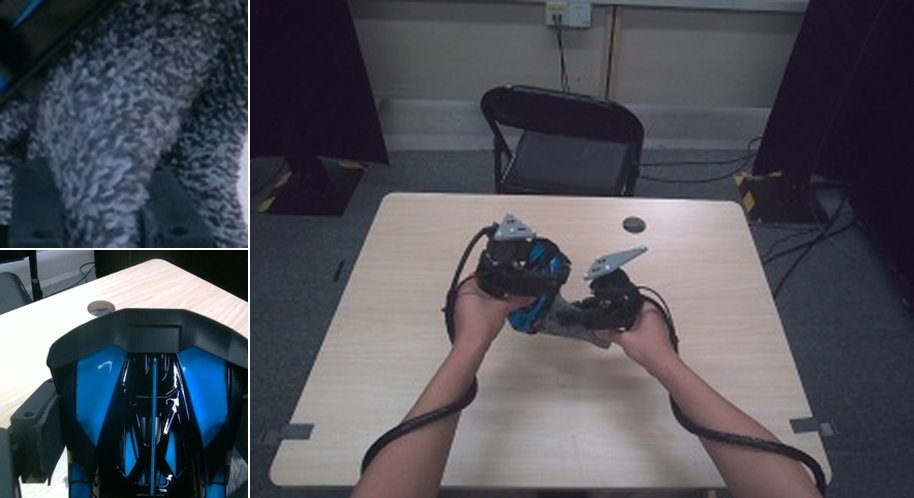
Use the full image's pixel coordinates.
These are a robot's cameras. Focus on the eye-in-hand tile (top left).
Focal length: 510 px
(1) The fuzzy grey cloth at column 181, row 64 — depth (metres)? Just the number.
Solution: 0.095
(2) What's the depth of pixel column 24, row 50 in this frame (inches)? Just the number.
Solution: 3.9
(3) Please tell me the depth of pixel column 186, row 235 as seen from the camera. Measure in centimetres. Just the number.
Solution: 7.8
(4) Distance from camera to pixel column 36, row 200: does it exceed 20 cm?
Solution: No
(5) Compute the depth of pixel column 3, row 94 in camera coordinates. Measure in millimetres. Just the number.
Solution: 93
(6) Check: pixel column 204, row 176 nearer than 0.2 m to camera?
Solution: Yes
